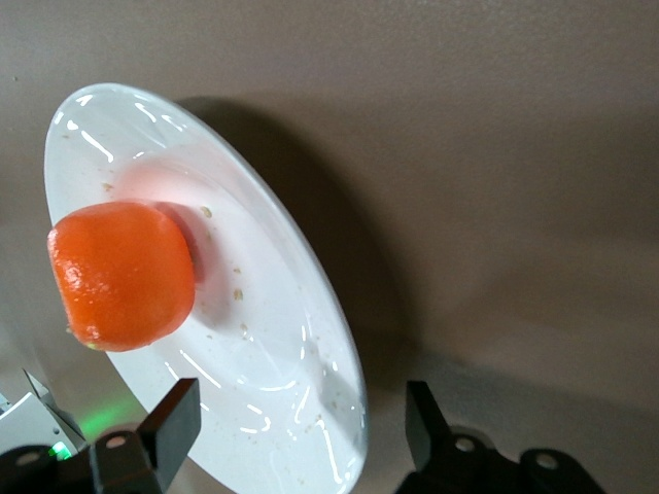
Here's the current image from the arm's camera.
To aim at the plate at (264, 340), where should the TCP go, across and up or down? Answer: Left 2.2 centimetres / up 1.1 centimetres.
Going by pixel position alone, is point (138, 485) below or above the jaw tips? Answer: Below.
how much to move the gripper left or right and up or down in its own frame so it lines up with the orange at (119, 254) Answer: Left 8.0 centimetres / up 5.6 centimetres.
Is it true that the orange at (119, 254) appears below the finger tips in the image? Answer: No.
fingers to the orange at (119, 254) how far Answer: 9.8 centimetres.
